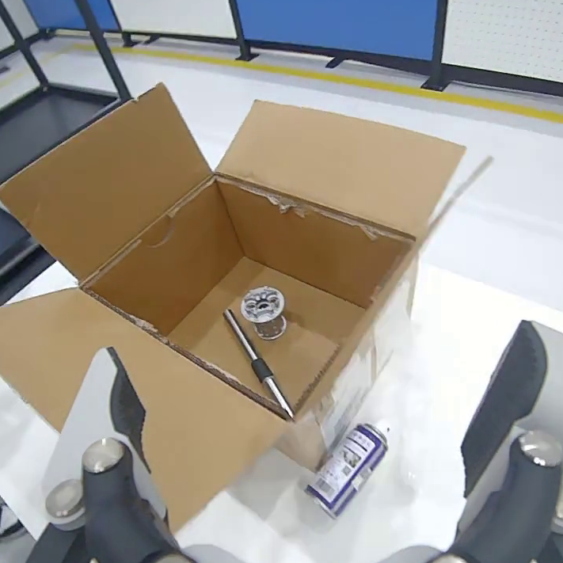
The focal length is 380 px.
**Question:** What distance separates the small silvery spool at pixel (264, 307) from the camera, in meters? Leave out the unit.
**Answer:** 0.504

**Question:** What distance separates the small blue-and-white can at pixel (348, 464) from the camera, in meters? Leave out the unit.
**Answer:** 0.391

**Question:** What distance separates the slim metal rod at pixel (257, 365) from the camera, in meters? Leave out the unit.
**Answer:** 0.487

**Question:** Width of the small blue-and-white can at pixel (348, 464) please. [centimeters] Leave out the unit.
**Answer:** 4.3

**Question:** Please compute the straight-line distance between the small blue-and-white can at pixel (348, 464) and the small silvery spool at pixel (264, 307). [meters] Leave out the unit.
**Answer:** 0.222

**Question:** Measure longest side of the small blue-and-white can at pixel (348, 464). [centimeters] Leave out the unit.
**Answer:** 9.5

